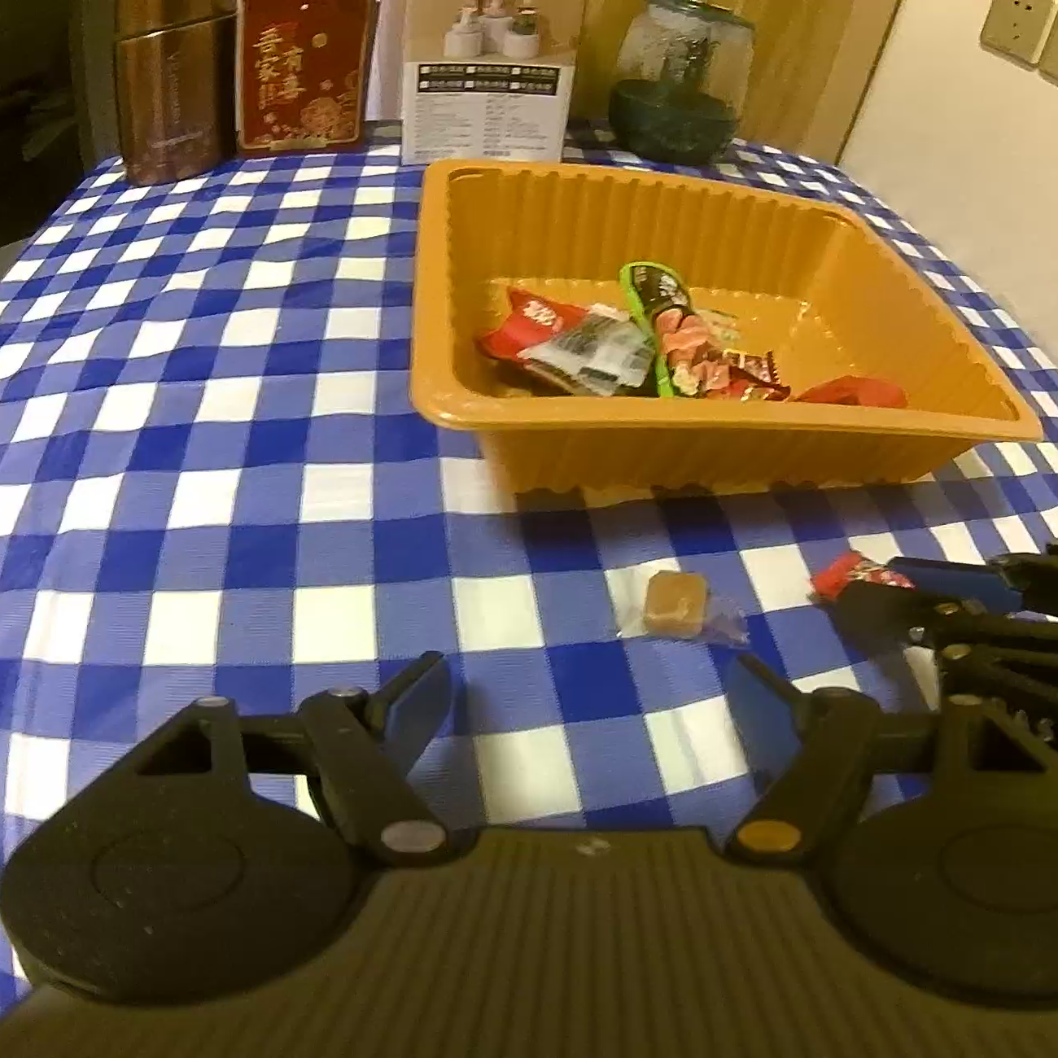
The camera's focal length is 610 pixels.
compared to the orange tray seen at (813, 288), the brown canister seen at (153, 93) is more to the left in this shot.
The brown canister lies, in relation to the small brown candy, on the left side of it in the image.
the orange tray seen at (813, 288) is the destination; in depth from the camera, the small brown candy goes farther
